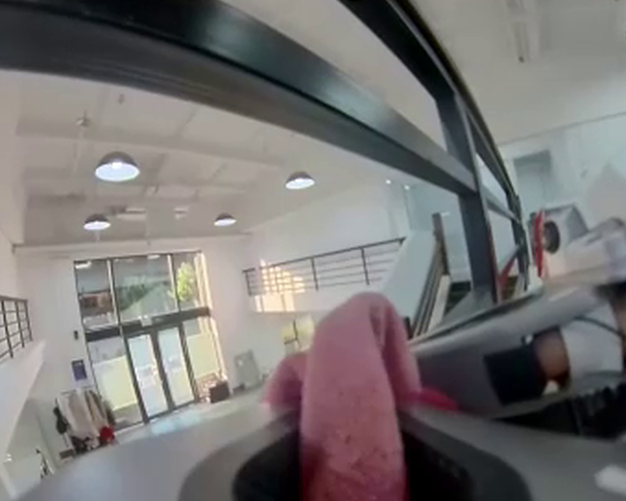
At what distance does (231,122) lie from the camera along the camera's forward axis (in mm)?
4498

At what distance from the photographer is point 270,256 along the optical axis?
24.794 ft

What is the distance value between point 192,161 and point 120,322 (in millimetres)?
4220

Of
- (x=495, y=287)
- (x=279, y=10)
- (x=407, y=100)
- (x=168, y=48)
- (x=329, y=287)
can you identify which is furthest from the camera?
(x=329, y=287)

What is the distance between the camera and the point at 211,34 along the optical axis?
0.11m

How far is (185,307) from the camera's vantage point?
735.1 centimetres

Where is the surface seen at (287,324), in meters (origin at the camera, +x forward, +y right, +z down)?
(8.346, -0.811, 2.262)

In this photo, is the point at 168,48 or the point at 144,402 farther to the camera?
the point at 144,402

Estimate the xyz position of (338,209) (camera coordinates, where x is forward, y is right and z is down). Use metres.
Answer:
(6.243, 0.581, -0.930)

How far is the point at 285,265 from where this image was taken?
7.19 metres

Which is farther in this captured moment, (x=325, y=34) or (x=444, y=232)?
(x=444, y=232)

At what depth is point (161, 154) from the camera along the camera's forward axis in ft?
16.10

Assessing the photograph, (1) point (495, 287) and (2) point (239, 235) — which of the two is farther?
(2) point (239, 235)

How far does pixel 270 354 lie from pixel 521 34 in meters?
9.20

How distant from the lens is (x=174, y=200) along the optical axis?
6.68 meters

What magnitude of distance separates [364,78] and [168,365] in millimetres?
7832

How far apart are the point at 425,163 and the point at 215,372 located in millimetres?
8563

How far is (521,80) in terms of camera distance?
3339 mm

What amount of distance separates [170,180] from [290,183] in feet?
9.80

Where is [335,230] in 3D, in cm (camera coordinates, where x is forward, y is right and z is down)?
(627.3, 50.0, -46.7)

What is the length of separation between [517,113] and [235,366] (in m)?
8.67

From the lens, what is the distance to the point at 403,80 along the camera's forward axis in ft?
12.92

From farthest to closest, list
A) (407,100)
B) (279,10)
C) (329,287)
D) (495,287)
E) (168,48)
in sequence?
1. (329,287)
2. (407,100)
3. (279,10)
4. (495,287)
5. (168,48)
